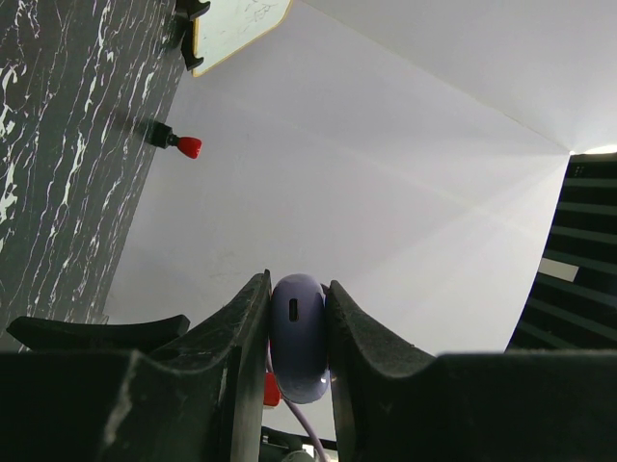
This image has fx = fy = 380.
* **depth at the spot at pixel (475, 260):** 0.926 metres.
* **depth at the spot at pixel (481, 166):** 0.900 metres.
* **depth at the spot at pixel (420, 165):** 0.863 metres.
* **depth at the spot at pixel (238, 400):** 0.076 metres.
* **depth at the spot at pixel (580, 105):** 0.777 metres.
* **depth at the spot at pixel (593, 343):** 1.843 metres.
